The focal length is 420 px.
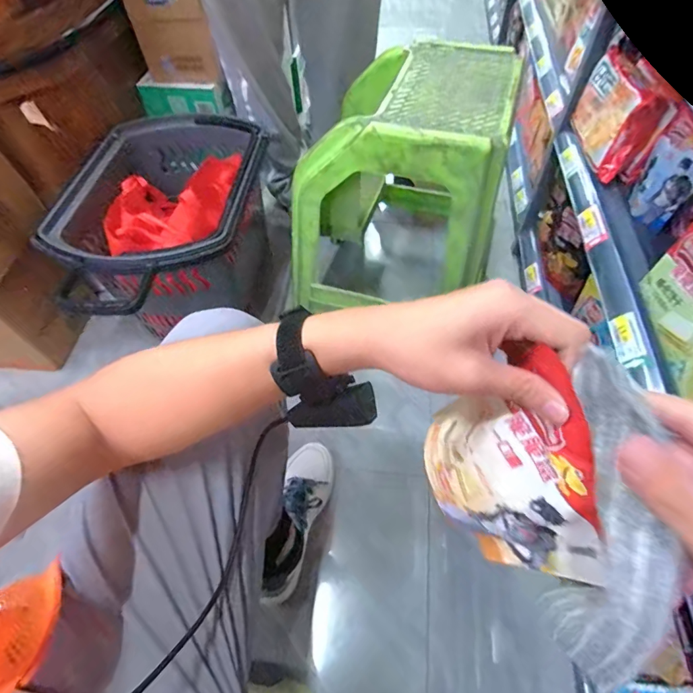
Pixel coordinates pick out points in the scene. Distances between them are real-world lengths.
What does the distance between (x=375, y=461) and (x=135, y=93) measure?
992mm

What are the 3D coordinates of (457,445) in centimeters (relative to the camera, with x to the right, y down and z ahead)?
(9.1, 8.1, 34.8)

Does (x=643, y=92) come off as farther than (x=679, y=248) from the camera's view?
Yes

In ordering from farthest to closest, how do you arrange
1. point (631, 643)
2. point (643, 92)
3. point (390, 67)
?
point (390, 67), point (643, 92), point (631, 643)

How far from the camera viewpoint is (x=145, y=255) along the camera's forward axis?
70.8 centimetres

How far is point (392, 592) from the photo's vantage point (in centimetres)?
84.2

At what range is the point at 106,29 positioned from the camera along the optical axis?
878 mm

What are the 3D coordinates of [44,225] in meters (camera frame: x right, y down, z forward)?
(-0.544, -0.218, 0.766)

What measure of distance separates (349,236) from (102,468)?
0.685 meters

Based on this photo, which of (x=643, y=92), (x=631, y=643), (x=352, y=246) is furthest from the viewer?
(x=352, y=246)

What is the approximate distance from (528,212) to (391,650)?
1.056 m

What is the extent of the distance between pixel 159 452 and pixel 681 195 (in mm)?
796

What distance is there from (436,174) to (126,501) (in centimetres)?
59.9

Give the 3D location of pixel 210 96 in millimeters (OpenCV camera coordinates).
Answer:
(-317, -582, 990)

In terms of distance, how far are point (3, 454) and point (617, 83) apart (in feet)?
3.289

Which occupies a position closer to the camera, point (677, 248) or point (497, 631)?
point (677, 248)

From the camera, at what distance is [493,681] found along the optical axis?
28.35 inches

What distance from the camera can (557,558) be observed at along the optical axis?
29.0 centimetres

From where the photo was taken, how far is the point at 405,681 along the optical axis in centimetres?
74.8

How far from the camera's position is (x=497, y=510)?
316 millimetres

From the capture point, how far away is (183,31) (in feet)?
2.968

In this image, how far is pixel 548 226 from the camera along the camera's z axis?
1.000 meters

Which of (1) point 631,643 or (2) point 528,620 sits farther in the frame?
(2) point 528,620
